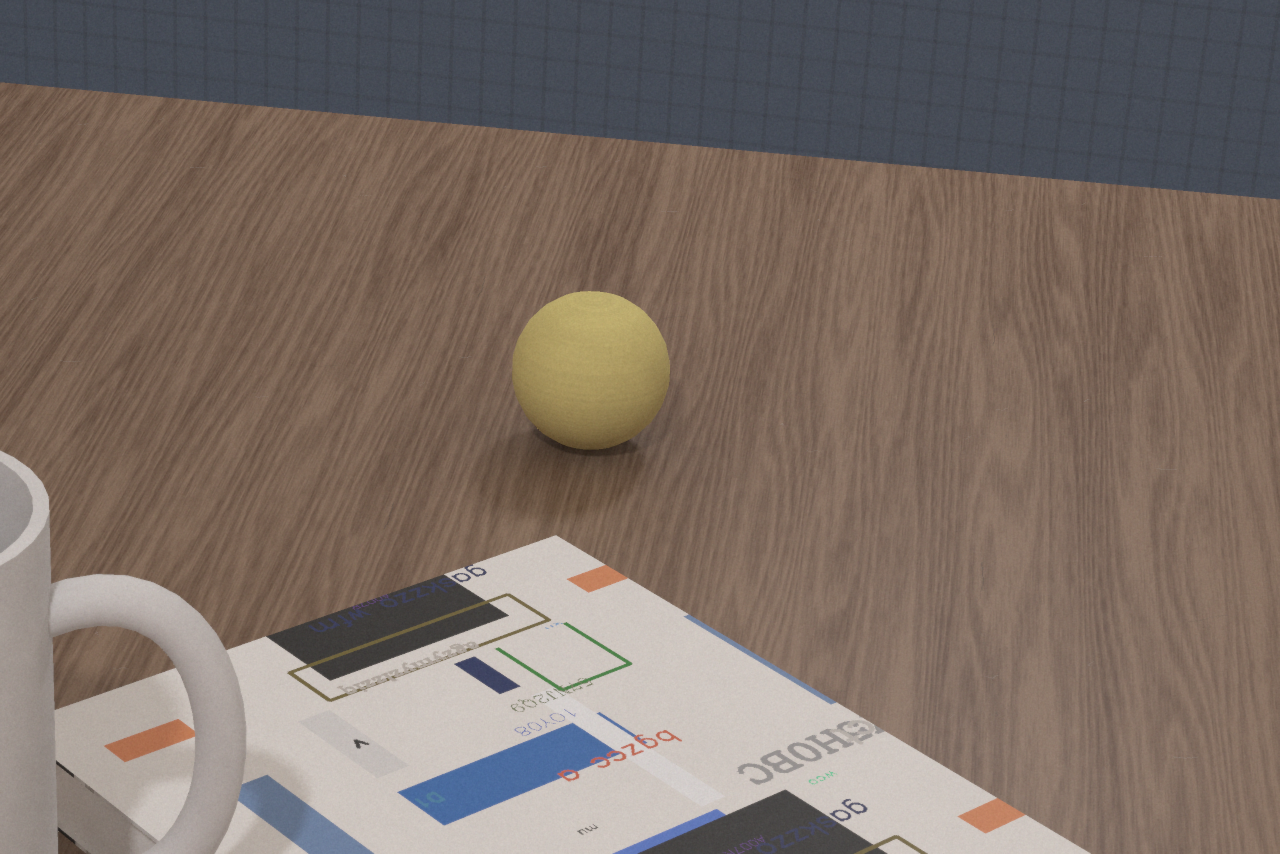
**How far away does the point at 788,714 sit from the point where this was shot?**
748 mm.

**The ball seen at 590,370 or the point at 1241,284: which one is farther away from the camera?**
The point at 1241,284.

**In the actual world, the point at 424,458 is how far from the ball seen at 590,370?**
53 mm.

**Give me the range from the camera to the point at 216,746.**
640 mm.

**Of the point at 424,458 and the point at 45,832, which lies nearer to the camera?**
The point at 45,832.

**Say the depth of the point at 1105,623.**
832 mm.

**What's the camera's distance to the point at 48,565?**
622 mm.

